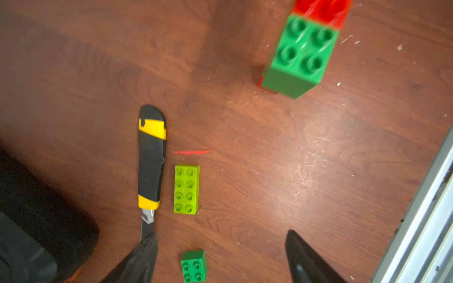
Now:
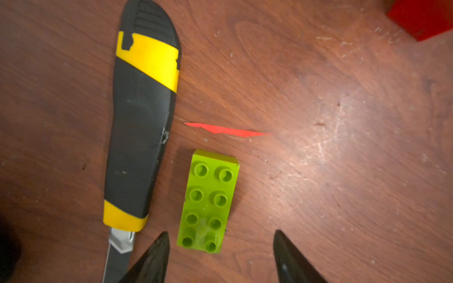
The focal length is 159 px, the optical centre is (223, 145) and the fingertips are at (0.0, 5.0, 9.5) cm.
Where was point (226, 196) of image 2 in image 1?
[193, 183]
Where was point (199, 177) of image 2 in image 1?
[179, 175]
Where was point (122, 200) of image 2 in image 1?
[146, 193]
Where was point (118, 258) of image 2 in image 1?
[147, 227]
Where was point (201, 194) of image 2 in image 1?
[181, 184]
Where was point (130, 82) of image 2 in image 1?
[145, 139]
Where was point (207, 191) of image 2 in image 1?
[183, 182]
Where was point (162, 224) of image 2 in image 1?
[167, 206]
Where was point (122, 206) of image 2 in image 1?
[146, 196]
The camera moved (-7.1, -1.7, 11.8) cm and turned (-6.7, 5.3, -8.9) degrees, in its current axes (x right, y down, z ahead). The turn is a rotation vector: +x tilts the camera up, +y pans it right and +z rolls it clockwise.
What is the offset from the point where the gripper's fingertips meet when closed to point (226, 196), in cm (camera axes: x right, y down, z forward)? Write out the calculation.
Match in image 1: (193, 183)
Lens distortion: small
Corrected for the turn = (193, 183) rotated by (6.7, -5.3, 8.9) degrees = (174, 158)
Shift in x = 174 − 226 = -52 px
Pixels from centre = 174 − 223 = -49 px
Depth = (focal length × move right − pixels from centre × move ahead) / shift = (159 × (-7.1) − (-49) × 11.8) / (-52) = (-1128.9 − (-578.2)) / (-52) = -550.7 / (-52) = 10.6 cm
Right of the camera ≈ 0.2 cm
Down from the camera ≈ 3.2 cm
Offset = (right, down, depth) − fingertips = (0.2, 3.2, 10.6) − (0.0, 5.0, 9.5) = (0.2, -1.8, 1.1) cm
Between the fingers? no
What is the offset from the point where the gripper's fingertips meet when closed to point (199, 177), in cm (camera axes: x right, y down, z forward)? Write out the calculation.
Match in image 1: (179, 175)
Lens distortion: small
Corrected for the turn = (179, 175) rotated by (6.7, -5.3, 8.9) degrees = (161, 148)
Shift in x = 161 − 199 = -38 px
Pixels from centre = 161 − 223 = -62 px
Depth = (focal length × move right − pixels from centre × move ahead) / shift = (159 × (-7.1) − (-62) × 11.8) / (-38) = (-1128.9 − (-731.6)) / (-38) = -397.3 / (-38) = 10.5 cm
Right of the camera = (x − centre x) × depth / focal length = (199 − 223) × 10.5 / 159 = -1.6 cm
Down from the camera = (y − centre y) × depth / focal length = (177 − 145) × 10.5 / 159 = 2.1 cm
Offset = (right, down, depth) − fingertips = (-1.6, 2.1, 10.5) − (0.0, 5.0, 9.5) = (-1.6, -2.9, 1.0) cm
Between the fingers? no
